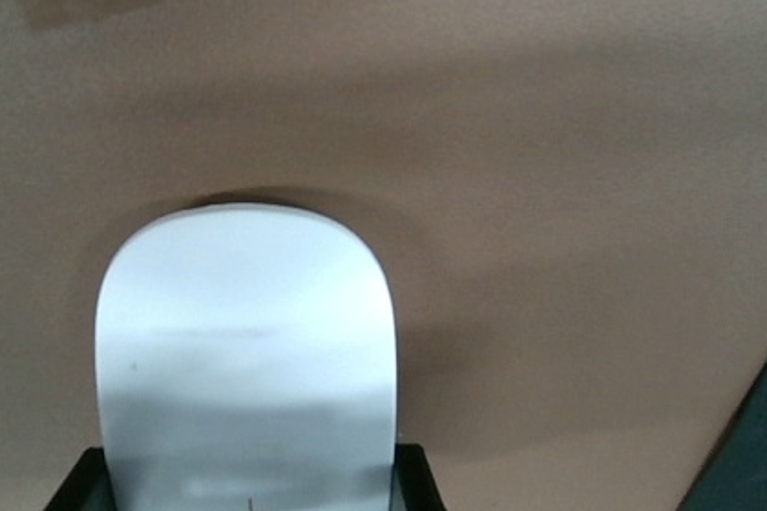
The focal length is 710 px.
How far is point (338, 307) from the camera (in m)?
0.134
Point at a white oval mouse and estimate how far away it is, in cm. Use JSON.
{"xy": [247, 322], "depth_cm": 13.4}
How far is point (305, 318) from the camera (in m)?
0.134
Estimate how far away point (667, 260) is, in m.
0.145
